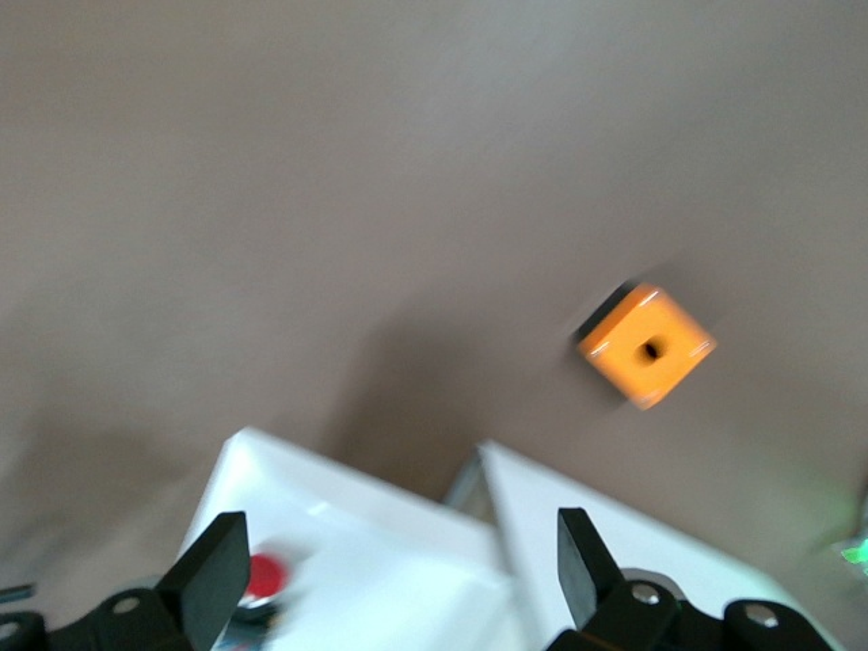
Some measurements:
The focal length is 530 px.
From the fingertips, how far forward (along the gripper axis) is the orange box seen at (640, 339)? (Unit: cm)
That'd be 28.5 centimeters.

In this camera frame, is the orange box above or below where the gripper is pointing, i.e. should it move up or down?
Nudge it up.

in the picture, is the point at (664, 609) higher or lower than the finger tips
The point at (664, 609) is lower in the picture.

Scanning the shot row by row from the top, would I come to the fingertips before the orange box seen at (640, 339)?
No.

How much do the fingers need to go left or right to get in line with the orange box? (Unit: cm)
18.7 centimeters right, approximately.

